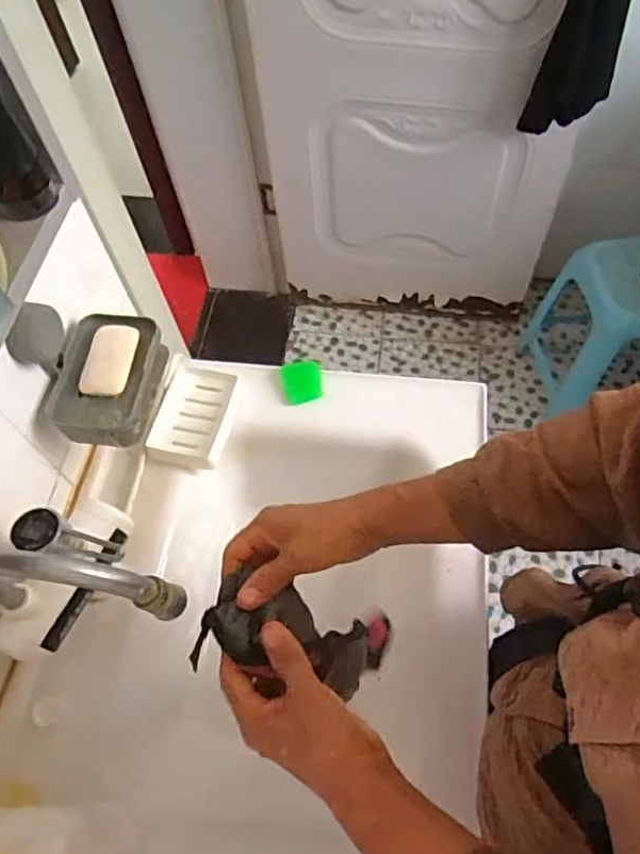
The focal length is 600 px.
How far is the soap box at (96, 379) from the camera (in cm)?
63.0
